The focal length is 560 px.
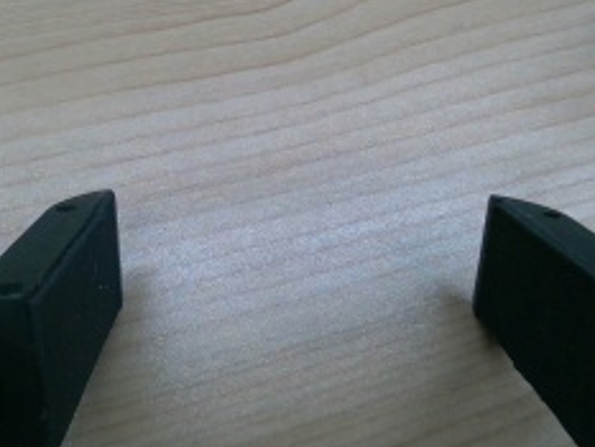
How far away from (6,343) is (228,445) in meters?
0.05

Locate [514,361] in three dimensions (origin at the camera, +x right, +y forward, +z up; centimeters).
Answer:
(3.3, 8.8, -2.1)

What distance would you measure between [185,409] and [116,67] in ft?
0.27

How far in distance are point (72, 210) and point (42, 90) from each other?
5.8 centimetres

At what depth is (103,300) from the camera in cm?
8.5

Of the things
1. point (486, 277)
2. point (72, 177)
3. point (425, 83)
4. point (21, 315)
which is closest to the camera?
point (21, 315)

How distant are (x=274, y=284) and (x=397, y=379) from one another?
0.095ft

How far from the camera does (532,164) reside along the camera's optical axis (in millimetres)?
130

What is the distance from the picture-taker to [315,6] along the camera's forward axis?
146 mm

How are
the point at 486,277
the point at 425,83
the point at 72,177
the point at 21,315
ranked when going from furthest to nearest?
1. the point at 425,83
2. the point at 72,177
3. the point at 486,277
4. the point at 21,315

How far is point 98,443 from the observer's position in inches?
3.74

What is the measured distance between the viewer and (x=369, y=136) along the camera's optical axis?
0.13m

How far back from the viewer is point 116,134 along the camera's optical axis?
0.404 feet

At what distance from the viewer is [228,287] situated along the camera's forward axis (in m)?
0.11

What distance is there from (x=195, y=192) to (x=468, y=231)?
59 mm

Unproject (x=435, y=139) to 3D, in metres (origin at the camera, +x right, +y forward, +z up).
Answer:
(0.031, 0.131, 0.020)

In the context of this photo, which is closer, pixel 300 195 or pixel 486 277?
pixel 486 277

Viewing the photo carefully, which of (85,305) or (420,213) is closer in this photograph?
(85,305)

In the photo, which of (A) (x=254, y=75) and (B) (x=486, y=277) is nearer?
(B) (x=486, y=277)

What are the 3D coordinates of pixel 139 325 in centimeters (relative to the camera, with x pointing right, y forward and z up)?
(-3.1, 10.5, -2.0)

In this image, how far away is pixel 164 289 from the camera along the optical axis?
4.27 inches

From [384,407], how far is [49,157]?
0.285ft

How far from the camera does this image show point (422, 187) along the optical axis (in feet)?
0.41
